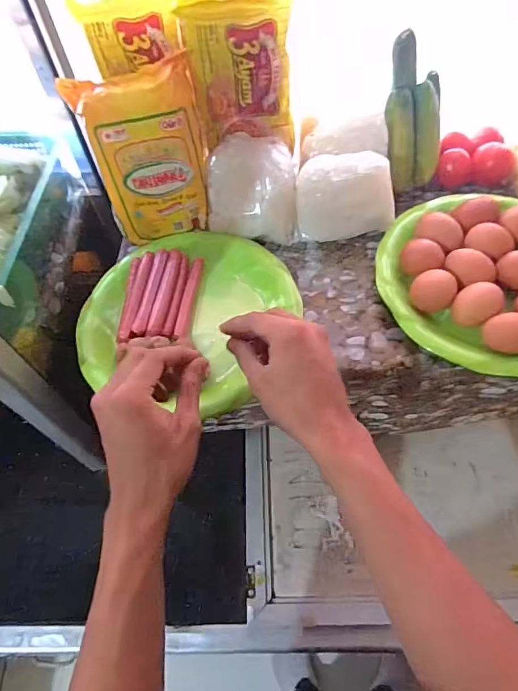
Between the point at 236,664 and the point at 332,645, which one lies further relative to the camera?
the point at 236,664

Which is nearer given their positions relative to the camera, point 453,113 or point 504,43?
point 504,43

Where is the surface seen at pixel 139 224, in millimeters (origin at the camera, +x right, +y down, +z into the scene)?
(-148, -149, 550)

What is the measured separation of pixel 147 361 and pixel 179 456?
7.6 cm

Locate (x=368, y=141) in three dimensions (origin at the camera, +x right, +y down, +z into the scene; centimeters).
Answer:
(12.9, -23.9, 52.1)

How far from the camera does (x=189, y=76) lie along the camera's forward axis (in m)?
0.467

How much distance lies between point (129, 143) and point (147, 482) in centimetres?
35.4

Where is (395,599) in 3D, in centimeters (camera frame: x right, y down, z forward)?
(9.5, 17.6, 30.7)

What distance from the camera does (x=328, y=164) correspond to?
49.7cm

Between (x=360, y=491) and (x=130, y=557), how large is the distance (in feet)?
0.558

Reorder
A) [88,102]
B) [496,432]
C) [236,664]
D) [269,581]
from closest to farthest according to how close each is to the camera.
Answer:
1. [88,102]
2. [269,581]
3. [496,432]
4. [236,664]

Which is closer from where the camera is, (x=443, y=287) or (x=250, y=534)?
(x=443, y=287)

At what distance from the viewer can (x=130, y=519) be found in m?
0.314

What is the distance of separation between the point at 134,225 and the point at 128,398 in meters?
0.295

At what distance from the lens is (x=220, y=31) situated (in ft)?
1.423

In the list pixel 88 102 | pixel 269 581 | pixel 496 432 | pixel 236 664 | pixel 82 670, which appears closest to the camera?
pixel 82 670

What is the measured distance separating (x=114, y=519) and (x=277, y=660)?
1.112 metres

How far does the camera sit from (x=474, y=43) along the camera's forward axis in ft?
1.720

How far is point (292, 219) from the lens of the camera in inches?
20.93

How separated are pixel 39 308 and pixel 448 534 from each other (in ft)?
2.010

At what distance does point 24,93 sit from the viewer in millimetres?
641

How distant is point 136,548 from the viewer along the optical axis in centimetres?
31.1

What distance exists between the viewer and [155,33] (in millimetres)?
461
